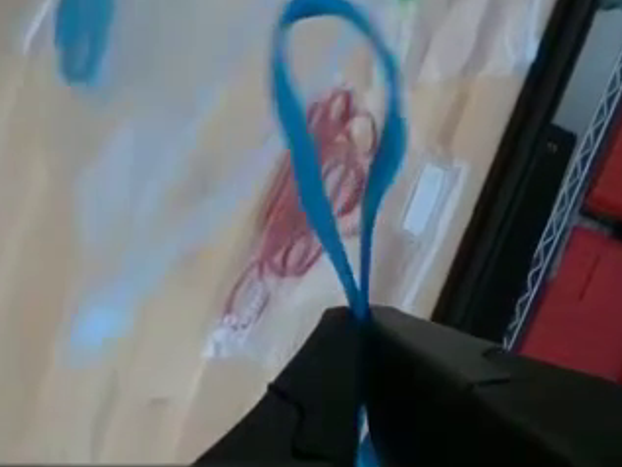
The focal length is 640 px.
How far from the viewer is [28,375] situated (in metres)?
0.276

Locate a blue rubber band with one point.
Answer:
(338,142)

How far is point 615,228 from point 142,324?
3.865 feet

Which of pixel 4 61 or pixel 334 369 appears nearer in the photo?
pixel 334 369

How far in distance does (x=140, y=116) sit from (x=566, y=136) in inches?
25.80

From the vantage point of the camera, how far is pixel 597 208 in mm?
1257

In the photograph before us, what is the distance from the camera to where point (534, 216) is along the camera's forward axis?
0.804 meters

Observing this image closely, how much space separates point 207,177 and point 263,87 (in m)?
0.052

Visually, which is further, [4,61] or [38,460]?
[38,460]

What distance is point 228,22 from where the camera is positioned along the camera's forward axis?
28.1cm

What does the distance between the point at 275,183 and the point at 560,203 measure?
1052 millimetres

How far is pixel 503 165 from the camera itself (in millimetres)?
448

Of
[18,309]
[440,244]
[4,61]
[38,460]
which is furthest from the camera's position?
[440,244]

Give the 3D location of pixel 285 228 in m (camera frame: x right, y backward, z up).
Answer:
(-0.014, -0.342, 0.003)

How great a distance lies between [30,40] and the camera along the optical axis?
0.758 feet

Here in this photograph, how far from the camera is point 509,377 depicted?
72 millimetres

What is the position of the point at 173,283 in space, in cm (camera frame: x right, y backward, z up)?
(-6.7, -30.9, -2.4)

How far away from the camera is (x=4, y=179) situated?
24.2 centimetres
